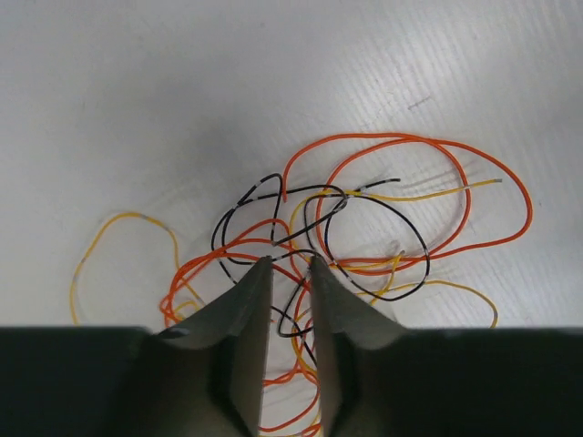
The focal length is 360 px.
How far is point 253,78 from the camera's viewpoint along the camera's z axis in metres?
0.154

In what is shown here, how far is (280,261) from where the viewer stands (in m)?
0.184

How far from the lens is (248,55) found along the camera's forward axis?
15.1 centimetres

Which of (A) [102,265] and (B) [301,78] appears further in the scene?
(A) [102,265]

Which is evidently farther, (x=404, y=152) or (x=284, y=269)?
(x=284, y=269)

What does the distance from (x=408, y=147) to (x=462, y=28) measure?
0.168ft

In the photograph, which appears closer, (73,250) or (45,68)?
(45,68)

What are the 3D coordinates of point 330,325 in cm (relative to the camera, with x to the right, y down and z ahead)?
(1.1, 2.1, 7.7)

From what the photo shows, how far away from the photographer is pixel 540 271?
17.3 cm

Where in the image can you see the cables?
[364, 209]

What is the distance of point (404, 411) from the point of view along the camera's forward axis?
1.23 inches

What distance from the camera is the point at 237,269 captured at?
0.618ft

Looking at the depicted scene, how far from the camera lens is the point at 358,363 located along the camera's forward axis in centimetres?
4.1

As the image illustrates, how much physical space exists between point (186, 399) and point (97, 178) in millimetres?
161

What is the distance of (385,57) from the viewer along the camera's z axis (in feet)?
0.477

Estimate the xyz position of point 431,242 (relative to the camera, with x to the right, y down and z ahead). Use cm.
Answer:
(7.5, 0.7, 17.3)

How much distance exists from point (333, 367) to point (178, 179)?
140 millimetres

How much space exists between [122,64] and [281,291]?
0.133 m
